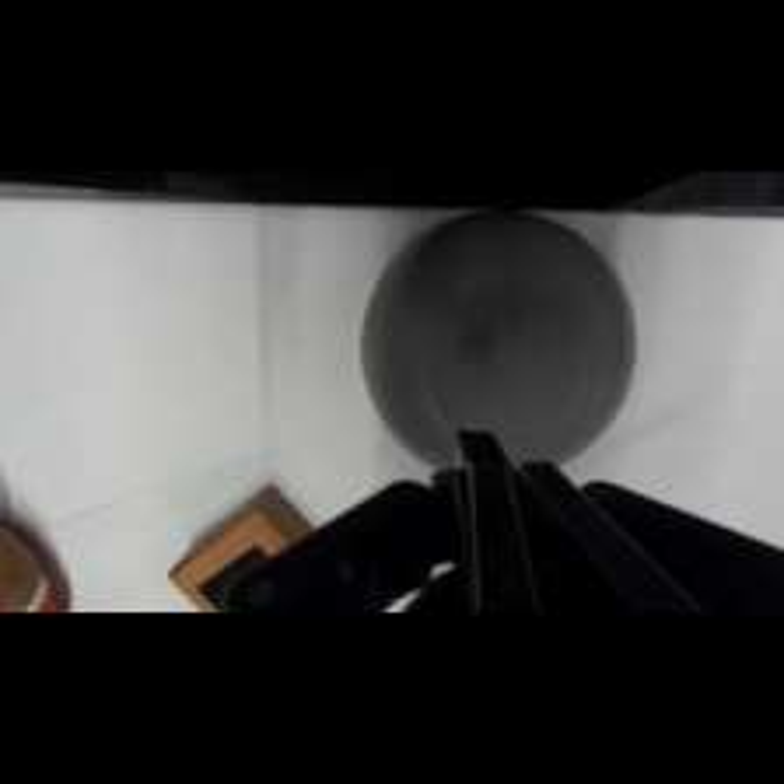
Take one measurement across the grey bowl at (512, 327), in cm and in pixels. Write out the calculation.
Physical span ≈ 15.2 cm
Edge pixels: (364, 344), (634, 336)
Span in pixels = √((634 − 364)² + (344 − 336)²) = 270 px
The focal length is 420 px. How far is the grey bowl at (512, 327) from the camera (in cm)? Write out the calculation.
Depth = focal length × physical span ÷ span in pixels = 420 × 15.2 ÷ 270 = 23.6 cm
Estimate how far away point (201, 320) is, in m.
0.287
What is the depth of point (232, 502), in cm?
31.8
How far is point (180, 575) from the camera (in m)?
0.296
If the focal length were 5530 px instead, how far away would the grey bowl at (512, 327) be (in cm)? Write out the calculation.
Depth = focal length × physical span ÷ span in pixels = 5530 × 15.2 ÷ 270 = 311.3 cm
